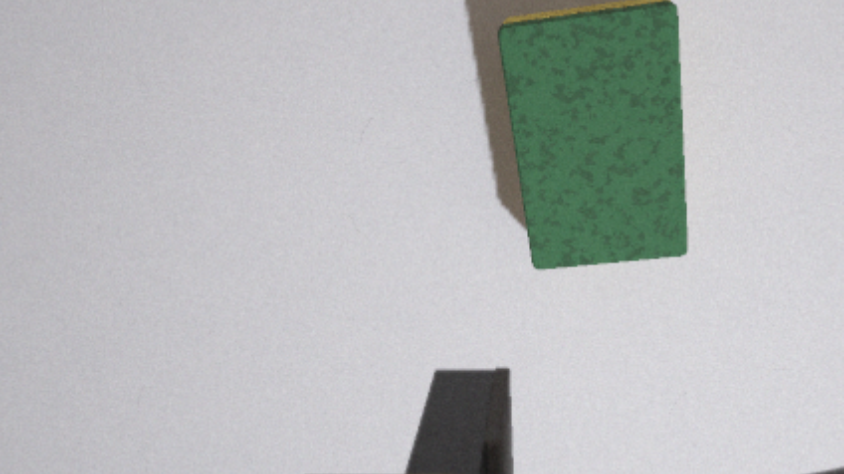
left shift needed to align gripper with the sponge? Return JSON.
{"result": true}
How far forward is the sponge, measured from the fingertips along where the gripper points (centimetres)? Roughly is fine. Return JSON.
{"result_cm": 17}
